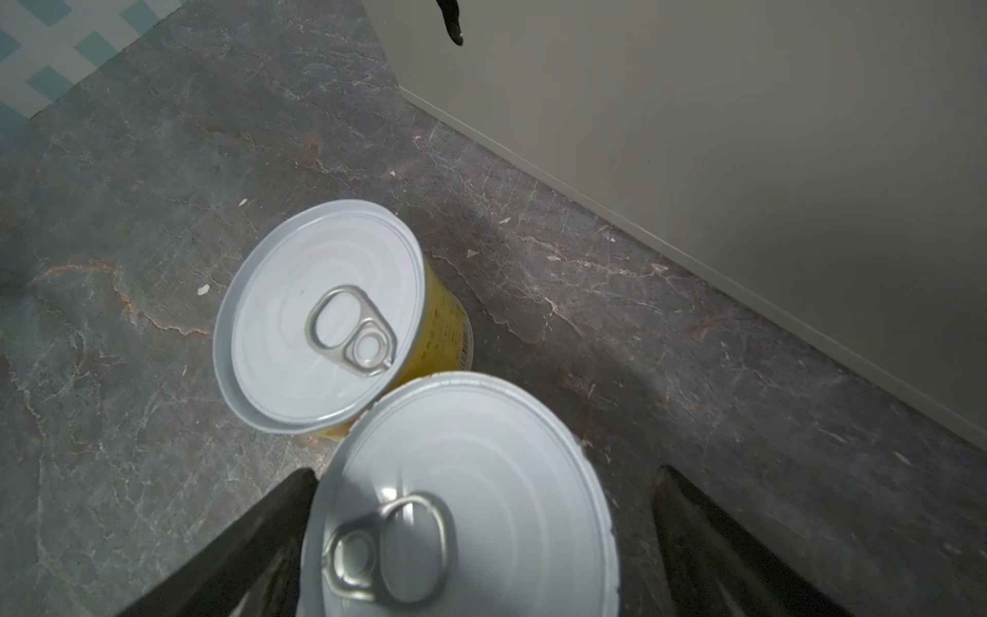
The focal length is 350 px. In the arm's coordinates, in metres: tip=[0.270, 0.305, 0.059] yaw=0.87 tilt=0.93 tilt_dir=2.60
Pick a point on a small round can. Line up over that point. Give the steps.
Small round can: at (341, 318)
Where the gripper would land: (481, 492)
Offset right in the image ≈ -0.043 m
Offset up in the image ≈ 0.046 m
Image right, in the arm's axes = (cos(yaw), sin(yaw)) = (cos(0.87), sin(0.87)) = (0.645, 0.764)
Image up, in the arm's axes = (-sin(yaw), cos(yaw)) = (-0.764, 0.645)
Move = offset right × image right + offset up × image up = -0.043 × (0.645, 0.764) + 0.046 × (-0.764, 0.645) = (-0.063, -0.003) m
Target = tip + move = (0.270, 0.305) + (-0.063, -0.003) = (0.207, 0.302) m
Length of the move = √((-0.063)² + (-0.003)²) = 0.063 m
Lined up to begin with (within 0.02 m)? 0.063 ≥ 0.02, so no
